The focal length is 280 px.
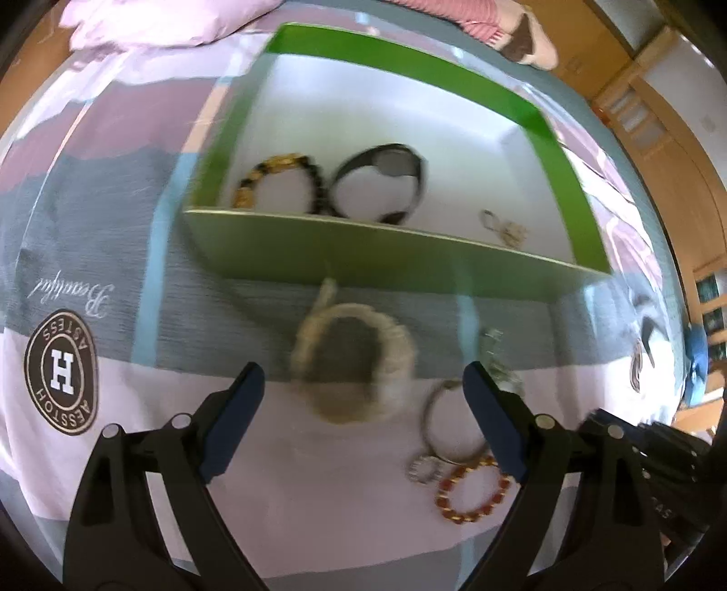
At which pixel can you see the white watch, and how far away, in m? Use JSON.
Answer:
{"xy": [354, 363], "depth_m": 0.155}

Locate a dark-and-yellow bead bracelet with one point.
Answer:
[277,182]

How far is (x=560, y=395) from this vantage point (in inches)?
7.57

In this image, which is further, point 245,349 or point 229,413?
point 245,349

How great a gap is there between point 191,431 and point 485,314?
192mm

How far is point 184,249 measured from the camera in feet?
0.472

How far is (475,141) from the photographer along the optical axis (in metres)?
0.258

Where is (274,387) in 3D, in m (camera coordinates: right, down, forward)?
(-0.047, 0.052, 0.138)

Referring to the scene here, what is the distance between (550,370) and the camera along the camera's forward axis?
0.643 feet

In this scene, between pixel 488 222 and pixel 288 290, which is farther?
pixel 488 222

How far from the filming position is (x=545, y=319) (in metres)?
0.210

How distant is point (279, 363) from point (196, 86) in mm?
277

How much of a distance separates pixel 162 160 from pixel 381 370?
0.700 feet

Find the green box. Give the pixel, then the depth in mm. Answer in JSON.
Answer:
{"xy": [386, 259], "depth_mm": 129}

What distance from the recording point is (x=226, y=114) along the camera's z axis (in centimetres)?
9.9

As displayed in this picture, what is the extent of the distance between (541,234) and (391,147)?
171 millimetres

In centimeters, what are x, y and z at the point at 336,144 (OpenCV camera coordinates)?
(-2.1, -11.5, 19.9)

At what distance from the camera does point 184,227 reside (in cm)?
14.7

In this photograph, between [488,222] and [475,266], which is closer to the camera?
[475,266]

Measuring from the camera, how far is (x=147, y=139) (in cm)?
15.5

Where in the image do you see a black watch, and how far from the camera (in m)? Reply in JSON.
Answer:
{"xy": [381, 182], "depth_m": 0.199}
